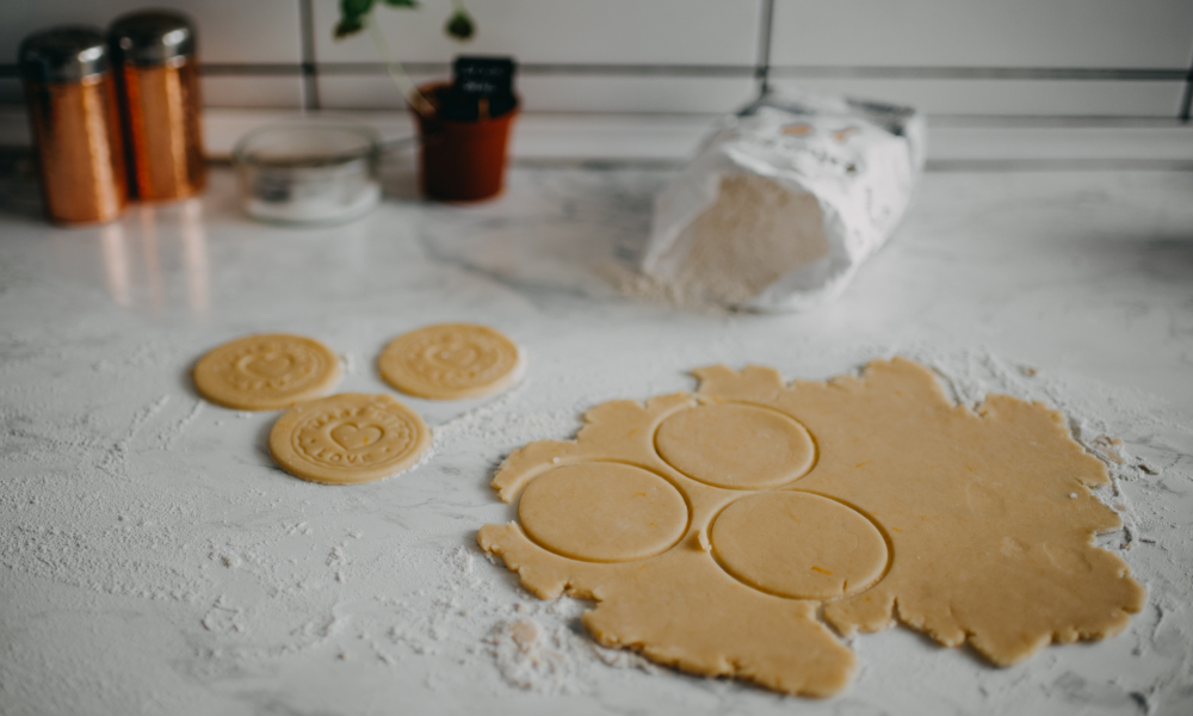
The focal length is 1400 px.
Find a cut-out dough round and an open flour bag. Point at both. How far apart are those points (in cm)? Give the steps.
Cut-out dough round: pixel (798, 545), depth ≈ 56.3 cm
Open flour bag: pixel (785, 203), depth ≈ 71.7 cm
Gap in the image plane ≈ 15.5 cm
Depth gap = 71.7 − 56.3 = 15.4 cm
Total distance = √(gap in the image plane² + depth gap²) = √(15.5² + 15.4²) = 21.8 cm
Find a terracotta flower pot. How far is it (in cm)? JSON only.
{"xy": [462, 153], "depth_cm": 80.2}
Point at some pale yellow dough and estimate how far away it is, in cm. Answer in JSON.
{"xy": [816, 525], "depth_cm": 57.2}
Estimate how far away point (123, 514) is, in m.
0.572
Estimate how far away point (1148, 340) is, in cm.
69.4
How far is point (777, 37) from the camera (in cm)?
83.9
